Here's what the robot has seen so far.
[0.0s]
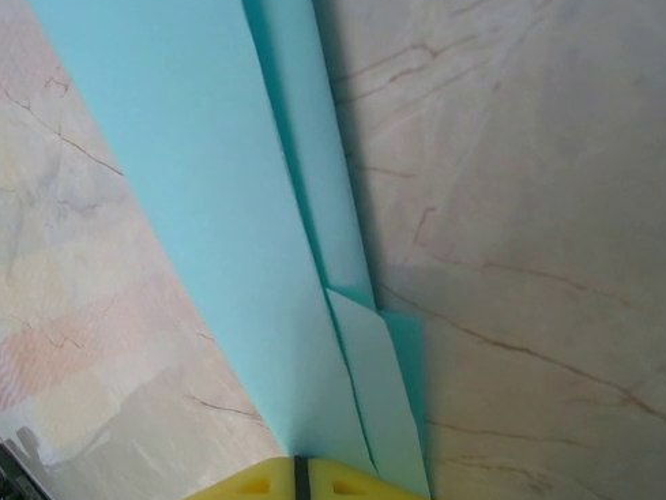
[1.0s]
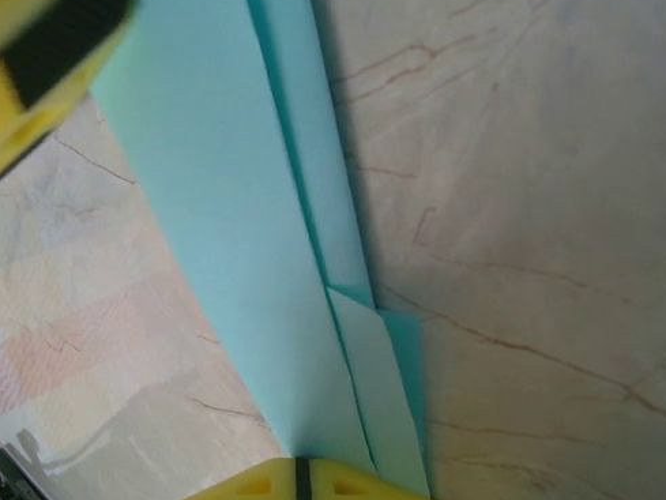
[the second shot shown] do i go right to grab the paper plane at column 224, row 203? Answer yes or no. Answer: No.
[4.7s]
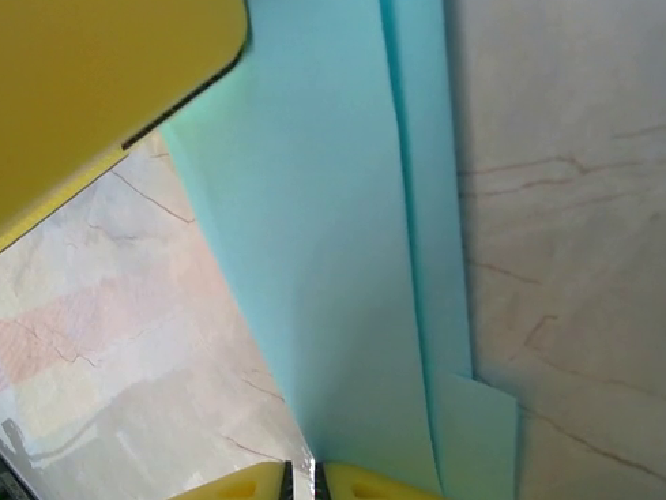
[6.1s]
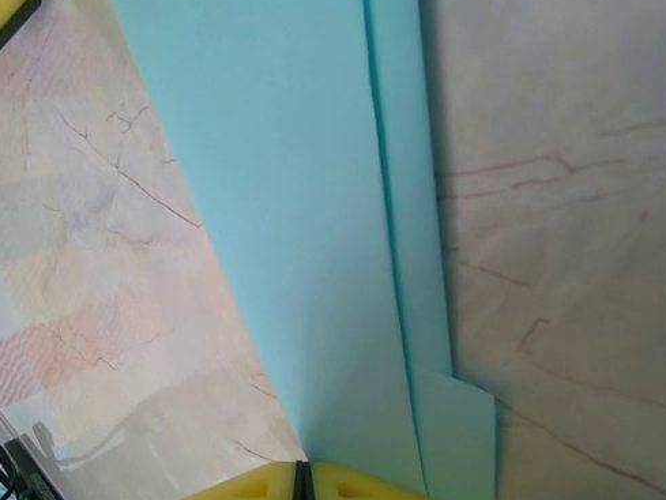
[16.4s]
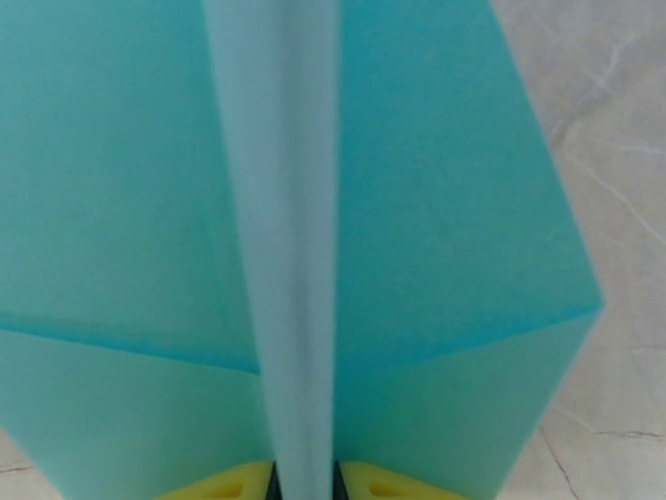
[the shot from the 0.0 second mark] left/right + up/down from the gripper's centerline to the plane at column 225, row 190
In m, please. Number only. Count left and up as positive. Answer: [+0.012, +0.051]
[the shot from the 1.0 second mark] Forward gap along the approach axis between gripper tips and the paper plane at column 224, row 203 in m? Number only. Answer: 0.008
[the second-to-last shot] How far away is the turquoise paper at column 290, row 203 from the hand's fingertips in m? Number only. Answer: 0.051
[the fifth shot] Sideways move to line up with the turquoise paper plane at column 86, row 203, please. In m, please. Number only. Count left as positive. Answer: +0.036
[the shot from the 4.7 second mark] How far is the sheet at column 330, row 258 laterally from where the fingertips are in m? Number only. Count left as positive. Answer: -0.003
